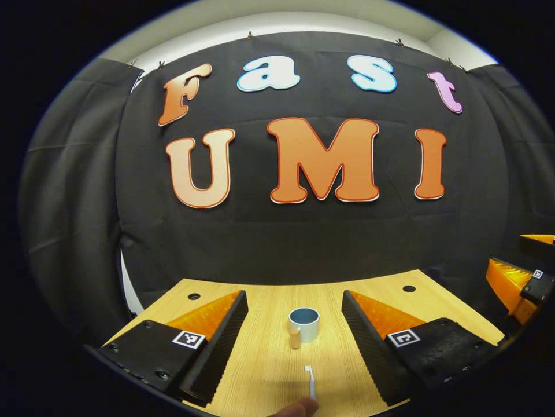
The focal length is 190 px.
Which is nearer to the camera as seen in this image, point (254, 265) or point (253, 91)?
point (253, 91)

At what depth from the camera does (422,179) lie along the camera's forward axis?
525 mm

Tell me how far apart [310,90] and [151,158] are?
2.387 ft

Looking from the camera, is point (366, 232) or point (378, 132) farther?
point (366, 232)

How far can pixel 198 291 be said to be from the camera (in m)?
0.67

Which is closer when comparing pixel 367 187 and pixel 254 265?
pixel 367 187

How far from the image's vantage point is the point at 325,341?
1.213ft

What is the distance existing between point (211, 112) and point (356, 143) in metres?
0.55

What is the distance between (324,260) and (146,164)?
35.68 inches

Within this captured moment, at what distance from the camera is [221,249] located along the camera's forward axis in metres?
0.71

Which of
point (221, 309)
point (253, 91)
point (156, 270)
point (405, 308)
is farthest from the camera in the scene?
point (156, 270)

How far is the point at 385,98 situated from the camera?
491mm

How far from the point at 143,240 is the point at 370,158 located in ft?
3.33

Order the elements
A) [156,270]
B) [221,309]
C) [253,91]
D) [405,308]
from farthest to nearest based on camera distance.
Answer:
[156,270] → [253,91] → [405,308] → [221,309]

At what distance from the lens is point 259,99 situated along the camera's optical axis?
0.56m

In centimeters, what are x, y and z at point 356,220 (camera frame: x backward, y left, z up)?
(-61.9, -28.5, -4.8)

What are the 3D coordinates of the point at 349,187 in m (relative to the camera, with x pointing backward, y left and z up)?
(-0.579, -0.238, 0.079)

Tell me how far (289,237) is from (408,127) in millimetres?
658

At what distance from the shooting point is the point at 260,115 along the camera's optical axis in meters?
0.57

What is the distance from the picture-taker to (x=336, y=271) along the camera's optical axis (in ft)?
2.24

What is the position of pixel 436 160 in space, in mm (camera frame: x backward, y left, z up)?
(-489, -598, 215)

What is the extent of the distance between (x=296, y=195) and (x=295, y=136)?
0.22 metres

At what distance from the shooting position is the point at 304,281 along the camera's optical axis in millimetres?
704
